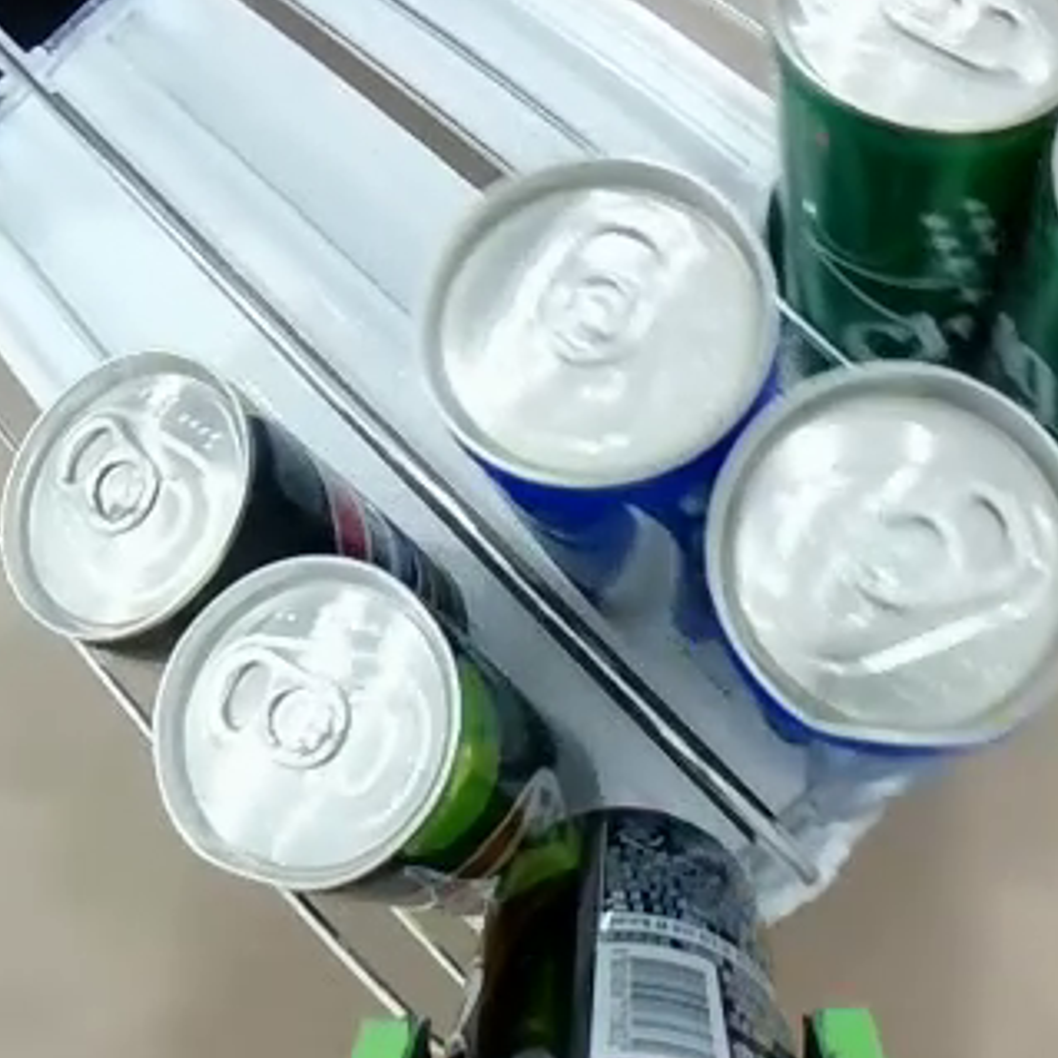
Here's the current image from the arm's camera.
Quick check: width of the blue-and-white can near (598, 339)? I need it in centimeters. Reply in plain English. Measured across, the blue-and-white can near (598, 339) comes to 5.1cm.
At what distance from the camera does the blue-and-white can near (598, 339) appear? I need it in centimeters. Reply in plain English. The camera's distance to the blue-and-white can near (598, 339) comes out to 16.2cm.
